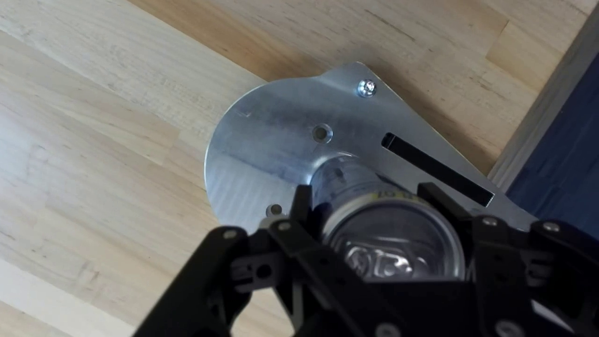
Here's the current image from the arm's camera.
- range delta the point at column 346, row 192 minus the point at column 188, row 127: -13 centimeters
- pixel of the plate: column 262, row 144
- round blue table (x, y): round blue table not visible
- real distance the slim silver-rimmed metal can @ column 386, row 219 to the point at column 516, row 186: 115 centimeters
